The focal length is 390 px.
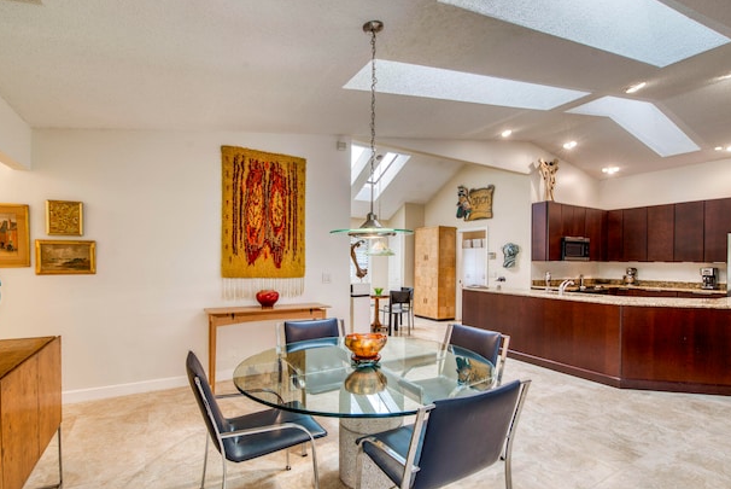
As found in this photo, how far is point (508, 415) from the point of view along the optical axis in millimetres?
1620

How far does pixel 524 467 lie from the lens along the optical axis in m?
2.43

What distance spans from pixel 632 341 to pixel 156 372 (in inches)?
185

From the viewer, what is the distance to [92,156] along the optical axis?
349 centimetres

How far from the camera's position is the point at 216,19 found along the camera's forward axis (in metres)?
2.00

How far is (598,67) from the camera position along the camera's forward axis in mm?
3163

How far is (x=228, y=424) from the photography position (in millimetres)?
1994

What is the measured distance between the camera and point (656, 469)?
245 cm

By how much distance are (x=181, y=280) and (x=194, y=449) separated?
1.73 metres

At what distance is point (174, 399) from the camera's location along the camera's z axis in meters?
3.47

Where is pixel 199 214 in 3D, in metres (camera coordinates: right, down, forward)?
(-1.67, -0.30, 3.89)

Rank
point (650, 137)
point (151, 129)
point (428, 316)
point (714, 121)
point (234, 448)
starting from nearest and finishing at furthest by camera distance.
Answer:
point (234, 448) < point (151, 129) < point (714, 121) < point (650, 137) < point (428, 316)

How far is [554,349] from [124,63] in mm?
4900

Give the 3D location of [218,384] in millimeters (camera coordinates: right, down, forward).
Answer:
(-1480, 1411, 3899)

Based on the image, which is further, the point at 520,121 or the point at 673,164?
the point at 673,164

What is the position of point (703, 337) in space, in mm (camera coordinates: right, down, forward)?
(3226, 888, 3786)

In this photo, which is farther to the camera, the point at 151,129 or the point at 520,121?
the point at 520,121

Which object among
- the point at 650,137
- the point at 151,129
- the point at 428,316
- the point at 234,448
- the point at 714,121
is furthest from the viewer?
the point at 428,316

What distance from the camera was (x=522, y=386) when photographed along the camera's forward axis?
1.72 metres

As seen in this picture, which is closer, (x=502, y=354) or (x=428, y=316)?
(x=502, y=354)

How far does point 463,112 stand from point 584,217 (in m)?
3.53

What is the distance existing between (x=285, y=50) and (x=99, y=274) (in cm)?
267

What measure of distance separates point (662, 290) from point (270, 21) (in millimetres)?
6617
